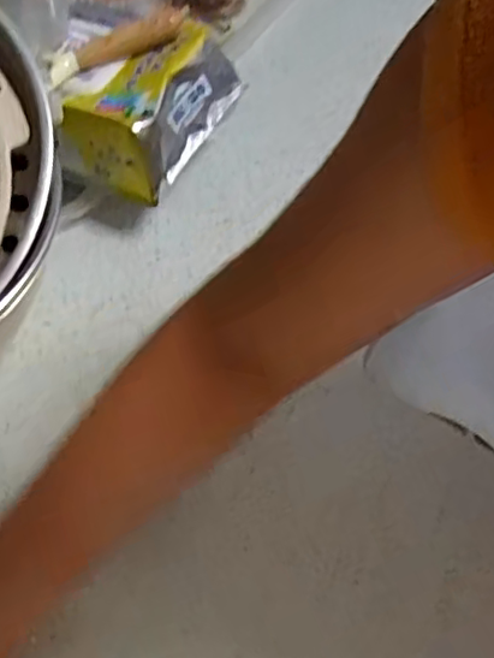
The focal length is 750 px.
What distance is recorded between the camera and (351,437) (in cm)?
49.6

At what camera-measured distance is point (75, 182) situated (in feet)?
1.90

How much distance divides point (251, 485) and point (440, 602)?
0.13 meters

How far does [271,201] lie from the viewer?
61.7 cm

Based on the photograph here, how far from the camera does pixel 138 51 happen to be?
54.7cm

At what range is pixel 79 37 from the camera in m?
0.56

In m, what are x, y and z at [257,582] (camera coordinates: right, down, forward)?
(0.006, 0.153, 0.459)

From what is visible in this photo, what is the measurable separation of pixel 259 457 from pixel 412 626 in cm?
13.2

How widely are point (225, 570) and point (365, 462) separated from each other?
4.42 inches

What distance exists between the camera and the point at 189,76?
53.9 centimetres

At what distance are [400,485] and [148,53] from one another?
34.9cm

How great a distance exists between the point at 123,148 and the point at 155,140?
0.02m

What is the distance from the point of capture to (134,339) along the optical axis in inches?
21.45

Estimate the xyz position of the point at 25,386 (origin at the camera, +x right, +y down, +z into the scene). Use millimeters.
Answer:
(-157, 41, 521)

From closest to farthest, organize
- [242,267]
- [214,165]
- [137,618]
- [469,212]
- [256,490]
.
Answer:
[469,212], [242,267], [137,618], [256,490], [214,165]

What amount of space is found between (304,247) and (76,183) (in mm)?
289

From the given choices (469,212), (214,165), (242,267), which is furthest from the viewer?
(214,165)

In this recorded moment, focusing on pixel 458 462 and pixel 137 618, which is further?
pixel 458 462

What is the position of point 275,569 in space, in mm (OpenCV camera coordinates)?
(17, 146, 463)

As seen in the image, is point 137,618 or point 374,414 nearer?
point 137,618

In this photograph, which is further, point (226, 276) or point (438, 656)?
point (438, 656)

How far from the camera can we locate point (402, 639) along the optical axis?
449 mm

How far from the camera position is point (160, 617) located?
44.1cm
